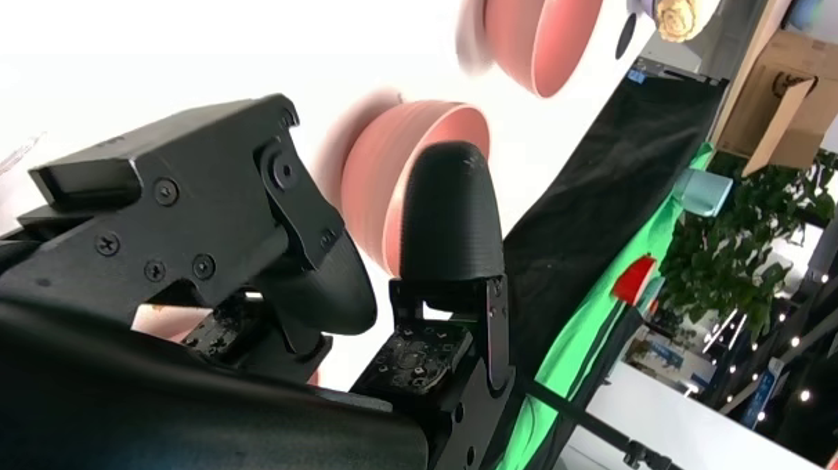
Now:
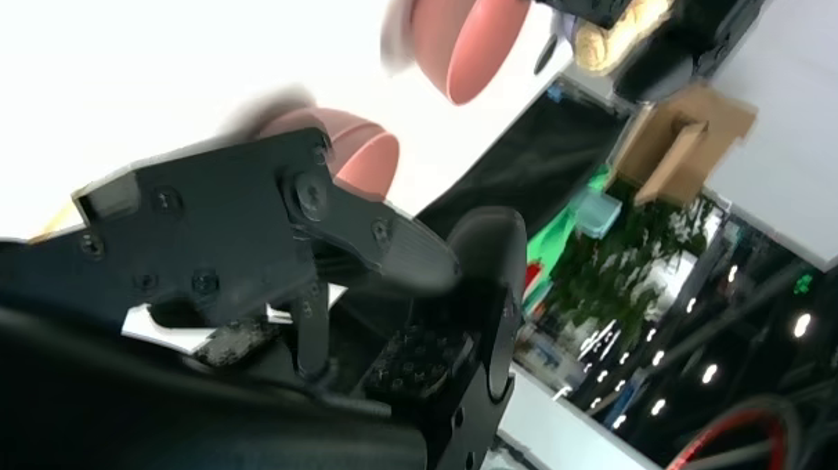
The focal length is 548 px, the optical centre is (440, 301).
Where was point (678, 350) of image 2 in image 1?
[816, 334]
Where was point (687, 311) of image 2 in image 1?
[821, 289]
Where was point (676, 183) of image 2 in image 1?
[787, 150]
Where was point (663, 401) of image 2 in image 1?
[808, 392]
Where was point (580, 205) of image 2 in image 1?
[685, 189]
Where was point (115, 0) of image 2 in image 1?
[203, 45]
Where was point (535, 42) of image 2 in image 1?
[614, 23]
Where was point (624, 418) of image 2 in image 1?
[764, 415]
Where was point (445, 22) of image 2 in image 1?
[522, 12]
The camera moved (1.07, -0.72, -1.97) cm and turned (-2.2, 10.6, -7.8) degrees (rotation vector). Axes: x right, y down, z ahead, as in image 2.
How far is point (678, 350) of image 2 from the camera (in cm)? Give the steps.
Same point in image 1: (816, 334)
Lens distortion: small
Corrected for the turn = (816, 334) rotated by (2.2, -10.6, 7.8) degrees = (676, 350)
Shift in x = 676 − 678 = -2 px, too small to triangulate
Estimated depth ≈ 506.8 cm
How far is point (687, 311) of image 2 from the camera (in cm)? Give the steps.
Same point in image 1: (821, 289)
Lens distortion: small
Corrected for the turn = (821, 289) rotated by (2.2, -10.6, 7.8) degrees = (686, 310)
Shift in x = 686 − 687 = -1 px, too small to triangulate
Estimated depth ≈ 497.4 cm
